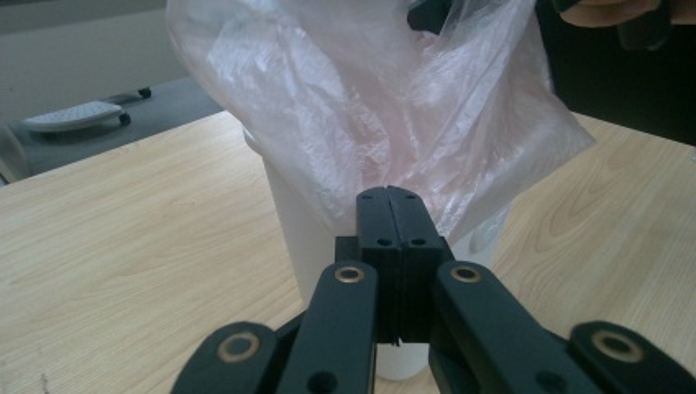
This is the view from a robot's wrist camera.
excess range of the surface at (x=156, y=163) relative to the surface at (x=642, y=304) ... 17 cm
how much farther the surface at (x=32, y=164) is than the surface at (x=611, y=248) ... 122 cm
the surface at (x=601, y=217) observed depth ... 34 cm
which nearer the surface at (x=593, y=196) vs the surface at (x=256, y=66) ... The surface at (x=256, y=66)
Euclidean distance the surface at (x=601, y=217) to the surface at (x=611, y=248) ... 4 cm
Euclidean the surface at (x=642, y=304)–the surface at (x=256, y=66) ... 31 cm
